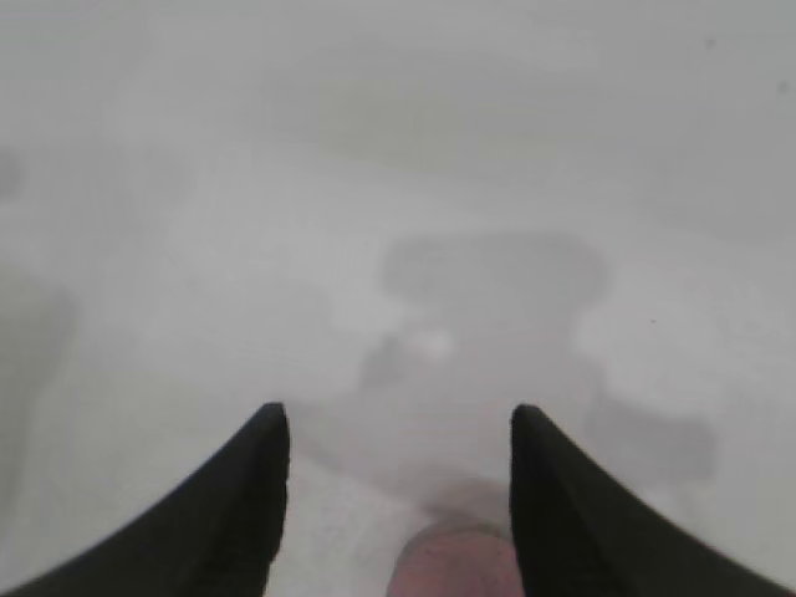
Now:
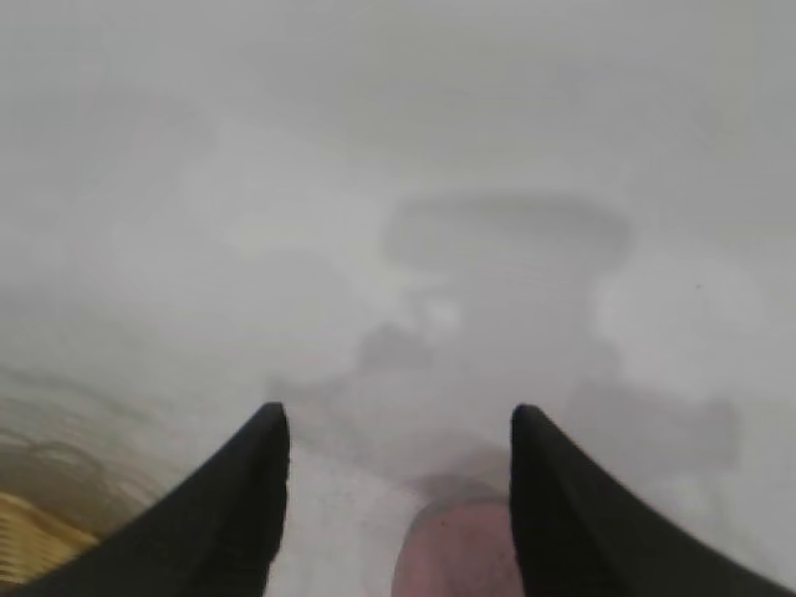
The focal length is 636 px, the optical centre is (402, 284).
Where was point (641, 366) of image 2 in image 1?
[613, 387]
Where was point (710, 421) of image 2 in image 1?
[682, 437]
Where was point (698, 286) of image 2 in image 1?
[662, 309]
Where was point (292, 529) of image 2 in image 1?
[285, 563]
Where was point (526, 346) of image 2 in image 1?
[504, 372]
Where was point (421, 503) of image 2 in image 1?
[408, 532]
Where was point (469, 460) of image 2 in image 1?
[455, 486]
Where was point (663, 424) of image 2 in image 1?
[637, 443]
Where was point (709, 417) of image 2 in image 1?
[680, 434]
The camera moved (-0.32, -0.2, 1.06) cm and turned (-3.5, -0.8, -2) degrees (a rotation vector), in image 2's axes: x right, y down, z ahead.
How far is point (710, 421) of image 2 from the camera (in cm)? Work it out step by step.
Same point in image 1: (682, 437)
Lens distortion: small
Corrected for the turn = (682, 437) rotated by (3.5, 0.8, 2) degrees = (684, 407)
Disparity in x = 684 − 710 = -26 px
Pixels from centre = 684 − 402 = 282 px
Depth = (focal length × move right − pixels from centre × move ahead) / disparity = (636 × (-0.32) − 282 × 1.06) / (-26) = (-203.52 − 298.92) / (-26) = -502.44 / (-26) = 19.3 cm
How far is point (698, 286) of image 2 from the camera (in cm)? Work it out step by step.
Same point in image 1: (662, 309)
Lens distortion: small
Corrected for the turn = (662, 309) rotated by (3.5, 0.8, 2) degrees = (672, 279)
Disparity in x = 672 − 698 = -26 px
Pixels from centre = 672 − 402 = 270 px
Depth = (focal length × move right − pixels from centre × move ahead) / disparity = (636 × (-0.32) − 270 × 1.06) / (-26) = (-203.52 − 286.2) / (-26) = -489.72 / (-26) = 18.8 cm
